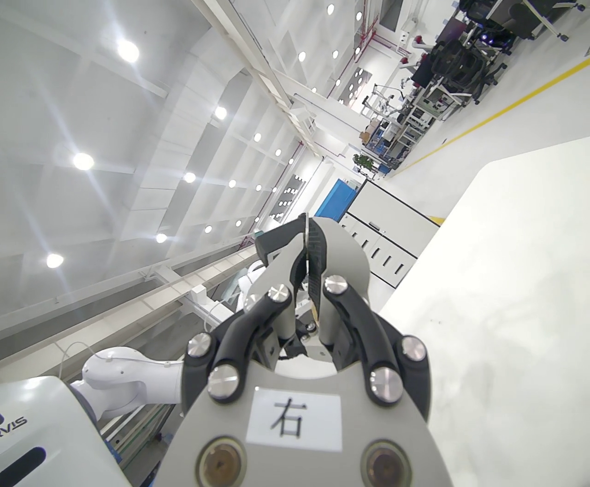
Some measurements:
(1) Pick the farther one: the spot at 500,396 or the spot at 364,420. Reply in plain English.
Solution: The spot at 500,396 is farther.
(2) How far off is the spot at 354,304 from whoever took this picture, in cm? Reply in plain English.
Solution: About 9.6 cm from the camera.
(3) depth of the spot at 157,394
Use cm. Reply in plain English.
Solution: 57.2 cm, roughly.
(4) How much is the distance from the spot at 255,372 to the spot at 157,394, in cm? Reply in plain English.
Solution: Looks like 73.7 cm.
(5) Estimate depth: the spot at 255,372. Use cm. Reply in plain English.
Solution: 7.6 cm.
(6) does the spot at 396,405 sit further than 10 cm away from the lens
(Y/N)
Solution: N
(7) Can you measure the spot at 396,405 to the spot at 500,396, in cm? Reply in plain English.
Solution: My estimate is 26.1 cm.
(8) i need the depth for the spot at 224,411
Use cm. Reply in plain English.
Solution: About 6.5 cm from the camera.
